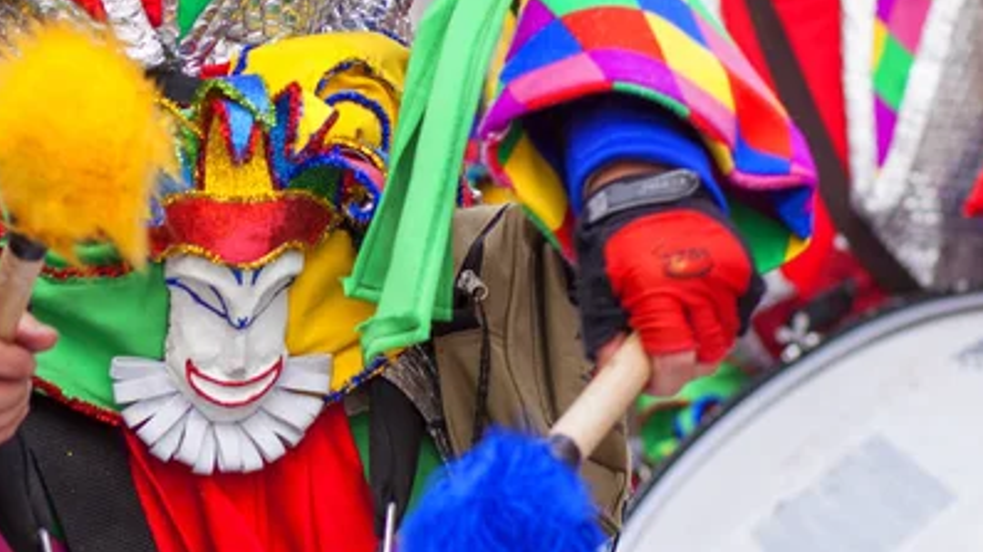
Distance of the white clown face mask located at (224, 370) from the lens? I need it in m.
2.10m.
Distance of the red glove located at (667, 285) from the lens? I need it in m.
1.79m.
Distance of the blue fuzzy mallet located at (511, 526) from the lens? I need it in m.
1.66m.
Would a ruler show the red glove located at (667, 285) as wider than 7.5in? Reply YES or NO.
NO
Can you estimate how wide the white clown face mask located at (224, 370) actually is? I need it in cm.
Approximately 13cm.
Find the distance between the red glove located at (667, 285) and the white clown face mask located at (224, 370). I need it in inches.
16in or so.
